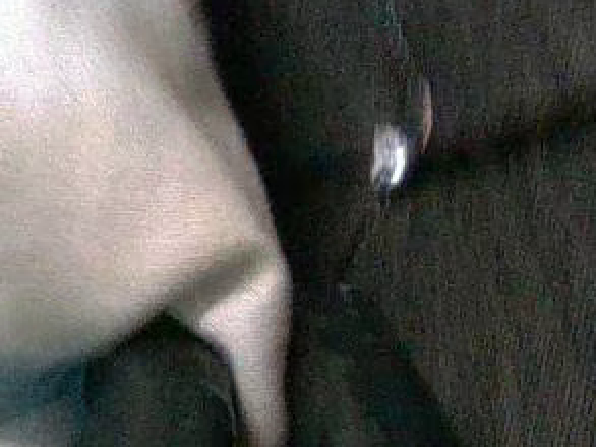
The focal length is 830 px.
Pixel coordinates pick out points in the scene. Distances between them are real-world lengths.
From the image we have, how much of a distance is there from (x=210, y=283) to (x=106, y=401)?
0.053ft

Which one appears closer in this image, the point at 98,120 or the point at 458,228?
the point at 98,120

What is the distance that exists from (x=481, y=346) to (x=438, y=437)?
0.02 metres

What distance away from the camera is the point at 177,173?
0.268 feet

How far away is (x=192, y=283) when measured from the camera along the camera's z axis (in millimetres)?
79

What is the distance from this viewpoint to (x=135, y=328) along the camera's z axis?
0.254ft

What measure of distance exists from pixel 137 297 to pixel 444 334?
0.04 metres

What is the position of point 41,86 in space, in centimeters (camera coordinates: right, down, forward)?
(-2.4, -1.3, 7.5)

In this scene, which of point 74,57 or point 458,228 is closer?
point 74,57

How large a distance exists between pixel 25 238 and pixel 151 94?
22mm

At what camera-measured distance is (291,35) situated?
14.9cm

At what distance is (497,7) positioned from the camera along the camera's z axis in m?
0.11

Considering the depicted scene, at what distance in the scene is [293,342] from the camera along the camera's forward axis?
8.6 centimetres

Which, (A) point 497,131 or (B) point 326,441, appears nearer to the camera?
(B) point 326,441

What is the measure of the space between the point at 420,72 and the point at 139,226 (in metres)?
0.06

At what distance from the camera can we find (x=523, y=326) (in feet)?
0.31

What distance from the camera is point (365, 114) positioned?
13.1cm

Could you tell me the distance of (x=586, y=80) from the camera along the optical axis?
0.10 meters

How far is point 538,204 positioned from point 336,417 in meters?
0.04

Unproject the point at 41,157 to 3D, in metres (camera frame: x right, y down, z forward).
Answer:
(-0.023, -0.006, 0.073)

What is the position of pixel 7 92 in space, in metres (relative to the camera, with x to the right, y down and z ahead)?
(-0.027, -0.012, 0.073)
